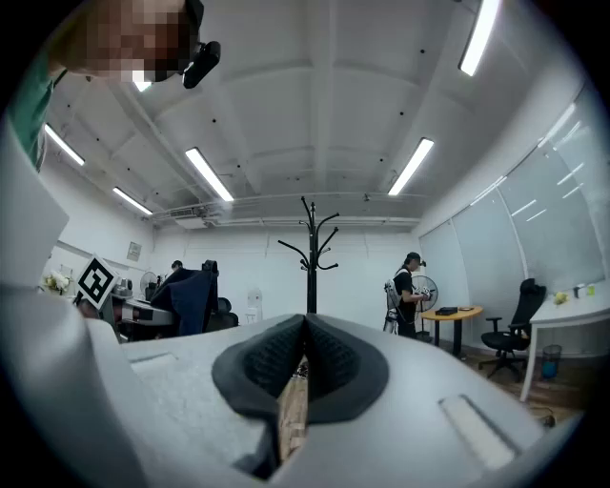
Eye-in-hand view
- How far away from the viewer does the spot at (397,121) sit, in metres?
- Along the camera's viewing axis, the spot at (397,121) is 1.831 metres out.
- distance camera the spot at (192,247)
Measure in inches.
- The camera sees the spot at (192,247) at a depth of 140.1 inches.
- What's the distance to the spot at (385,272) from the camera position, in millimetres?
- The spot at (385,272) sits 3169 millimetres from the camera.
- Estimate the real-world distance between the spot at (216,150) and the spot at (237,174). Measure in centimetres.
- Taking depth into account, the spot at (216,150) and the spot at (237,174) are 75.2 centimetres apart.
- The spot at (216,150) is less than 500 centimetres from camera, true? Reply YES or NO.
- YES
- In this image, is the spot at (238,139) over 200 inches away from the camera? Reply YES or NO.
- NO
